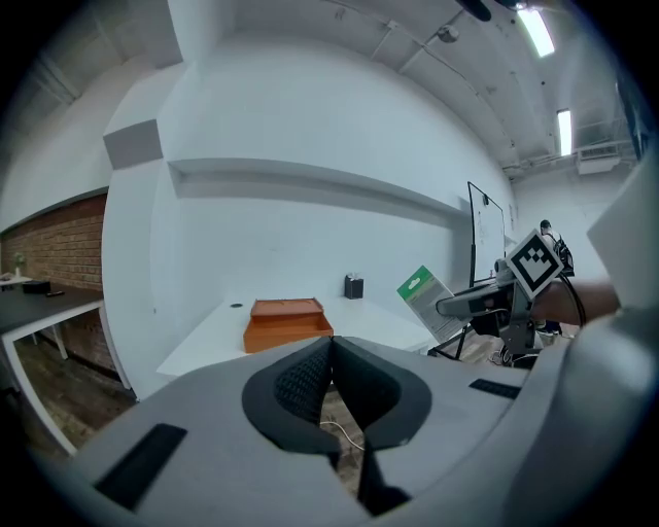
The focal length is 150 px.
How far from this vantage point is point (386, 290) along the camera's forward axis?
1.28 meters

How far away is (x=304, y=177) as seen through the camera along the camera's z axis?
1.00m

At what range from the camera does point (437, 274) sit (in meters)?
1.53

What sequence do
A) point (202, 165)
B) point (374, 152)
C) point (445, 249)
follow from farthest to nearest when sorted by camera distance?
point (445, 249) > point (374, 152) > point (202, 165)

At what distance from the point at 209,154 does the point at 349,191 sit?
96.9cm

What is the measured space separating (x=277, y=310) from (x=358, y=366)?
57.9 centimetres

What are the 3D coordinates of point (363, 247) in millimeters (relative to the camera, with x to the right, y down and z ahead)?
(253, -117, 1188)

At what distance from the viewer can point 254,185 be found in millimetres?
901

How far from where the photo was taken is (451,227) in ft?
5.33

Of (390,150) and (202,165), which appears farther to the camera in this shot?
(390,150)

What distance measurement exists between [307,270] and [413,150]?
4.686 feet

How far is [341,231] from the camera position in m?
1.12

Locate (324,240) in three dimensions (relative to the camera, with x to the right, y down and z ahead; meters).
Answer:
(-0.046, -0.156, 1.078)

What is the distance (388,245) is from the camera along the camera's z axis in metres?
1.27

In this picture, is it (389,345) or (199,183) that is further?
(199,183)

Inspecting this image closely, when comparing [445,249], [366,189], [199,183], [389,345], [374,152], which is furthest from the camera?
[445,249]

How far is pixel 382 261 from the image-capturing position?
1.25m

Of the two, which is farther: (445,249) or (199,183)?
(445,249)

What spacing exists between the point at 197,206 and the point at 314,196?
79.1cm

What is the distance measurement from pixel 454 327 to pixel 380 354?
228 mm

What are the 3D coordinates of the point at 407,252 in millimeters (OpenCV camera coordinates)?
(699, -91, 1350)

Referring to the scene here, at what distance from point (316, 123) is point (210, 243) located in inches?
41.79

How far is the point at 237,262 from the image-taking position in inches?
34.97
